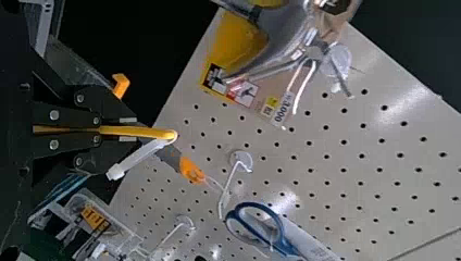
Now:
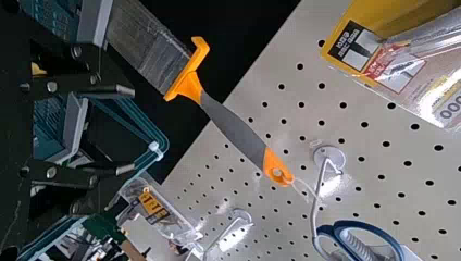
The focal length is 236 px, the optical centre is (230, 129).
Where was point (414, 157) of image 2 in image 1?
[297, 152]
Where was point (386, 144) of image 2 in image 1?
[277, 144]
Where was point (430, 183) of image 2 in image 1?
[310, 170]
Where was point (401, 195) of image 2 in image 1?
[295, 182]
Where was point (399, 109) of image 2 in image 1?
hidden
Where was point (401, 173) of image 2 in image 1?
[291, 166]
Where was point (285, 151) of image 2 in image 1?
[208, 159]
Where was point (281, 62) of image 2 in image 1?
[192, 88]
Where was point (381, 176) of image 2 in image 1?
[279, 170]
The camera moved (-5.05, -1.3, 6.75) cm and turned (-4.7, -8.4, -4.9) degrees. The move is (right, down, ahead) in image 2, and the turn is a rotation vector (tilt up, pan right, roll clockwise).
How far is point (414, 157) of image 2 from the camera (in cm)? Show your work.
Match in image 1: (297, 152)
Lens distortion: small
Corrected for the turn = (297, 152) rotated by (4.7, 8.4, 4.9) degrees = (334, 141)
Parallax in x = 334 - 414 = -80 px
Pixels from centre = 334 - 230 = 104 px
Depth = (focal length * move right - pixels from centre * move ahead) / parallax = (236 * (-5.05) - 104 * 6.75) / (-80) = (-1191.8 - 702) / (-80) = -1893.8 / (-80) = 23.7 cm
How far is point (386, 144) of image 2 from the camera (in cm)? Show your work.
Match in image 1: (277, 144)
Lens distortion: small
Corrected for the turn = (277, 144) rotated by (4.7, 8.4, 4.9) degrees = (313, 130)
Parallax in x = 313 - 386 = -73 px
Pixels from centre = 313 - 230 = 83 px
Depth = (focal length * move right - pixels from centre * move ahead) / parallax = (236 * (-5.05) - 83 * 6.75) / (-73) = (-1191.8 - 560.25) / (-73) = -1752.05 / (-73) = 24.0 cm
